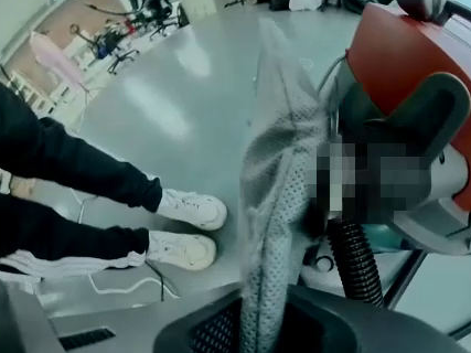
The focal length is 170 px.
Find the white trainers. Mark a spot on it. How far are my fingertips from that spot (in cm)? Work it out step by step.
Where the fingertips would meet: pixel (250, 278), depth ≈ 10.7 cm
White trainers: pixel (194, 210), depth ≈ 44.2 cm
Ahead = object depth − fingertip depth = 44.2 − 10.7 = 33.5 cm
Right of the fingertips ≈ -17.5 cm
Down from the fingertips ≈ -2.4 cm
Straight-line distance = √(ahead² + right² + down²) = √(33.5² + (-17.5)² + (-2.4)²) = 37.9 cm
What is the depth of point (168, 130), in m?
0.646
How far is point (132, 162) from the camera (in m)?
0.620
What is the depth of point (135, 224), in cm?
52.3
